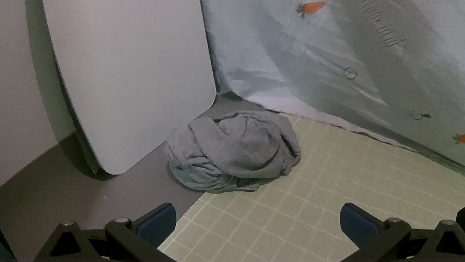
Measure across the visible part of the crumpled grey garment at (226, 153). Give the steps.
Physical size ~ 25.7 cm
Opposite edges: (169, 163), (298, 142)
Size in pixels = sqrt((298 - 169)**2 + (163 - 142)**2) = 131 px
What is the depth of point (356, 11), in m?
0.445
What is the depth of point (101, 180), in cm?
43.5
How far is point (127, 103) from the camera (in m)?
0.451
